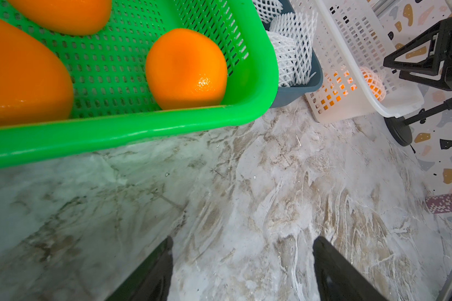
**What vertical correction in the tool frame aligns the tool tip with the green basket at (204, 2), in centimeters? A rough figure will do. Tell me briefly.**
12 cm up in the wrist view.

**How far apart sideways are the gripper tips and the bare orange at (65, 1), and in what direction, in centimeters? A rough figure will do. Answer in a sentence.**
I'd say 13 cm to the left.

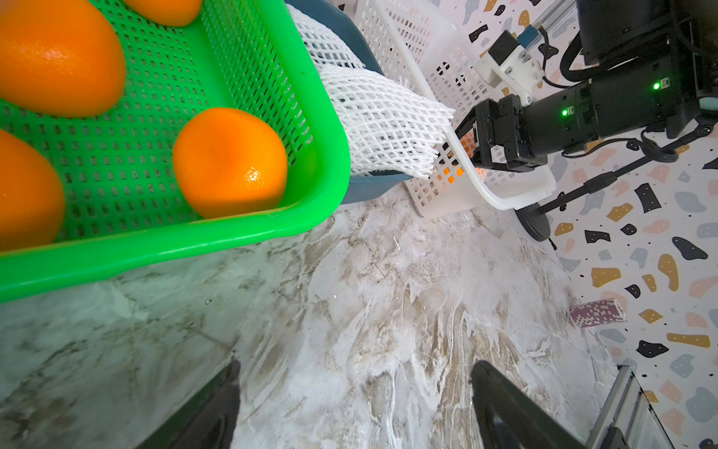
**What vertical correction in the tool frame aligns the tool tip with the bare orange at (228, 155), in centimeters? A rough figure will do. Tell me briefly.**
6 cm up in the wrist view.

**How far apart sideways are the gripper tips and the bare orange at (228, 155), and in what direction, in centimeters? A rough figure will do. Answer in a sentence.**
I'd say 8 cm to the left.

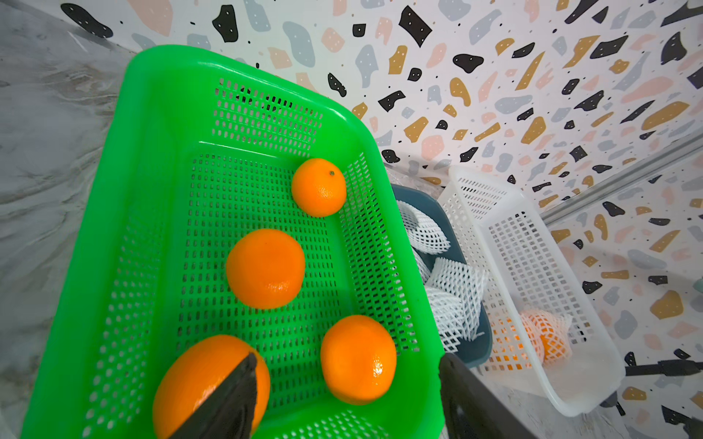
**What vertical correction in the tool frame aligns the tool tip with the green basket at (216, 130), in centimeters? A rough figure will do. Tell me briefly.**
5 cm up in the wrist view.

**How far apart sideways are the gripper tips and the bare orange at (264, 267), and in what direction, in centimeters? A rough figure will do. Answer in a sentence.**
I'd say 7 cm to the left.

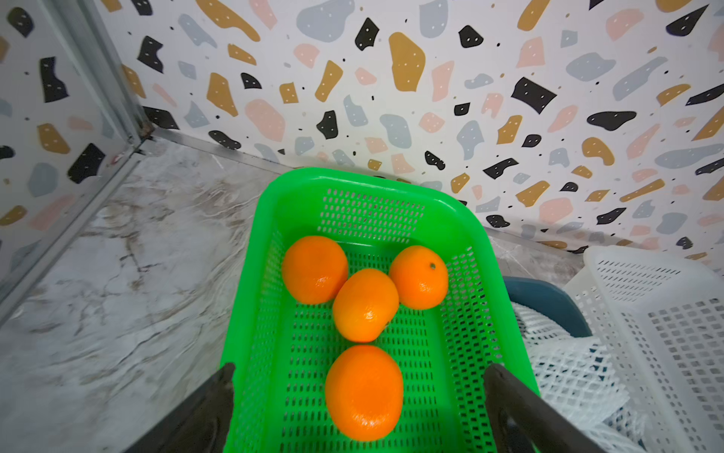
**What vertical correction in the tool frame aligns the tool tip with the bare orange at (363, 385), in centimeters? A rough figure will do. Tell me briefly.**
12 cm down in the wrist view.

**How far apart sideways are the gripper tips and the green basket at (285, 343), and in what direction, in centimeters? A rough figure will do. Answer in a sentence.**
I'd say 8 cm to the left.

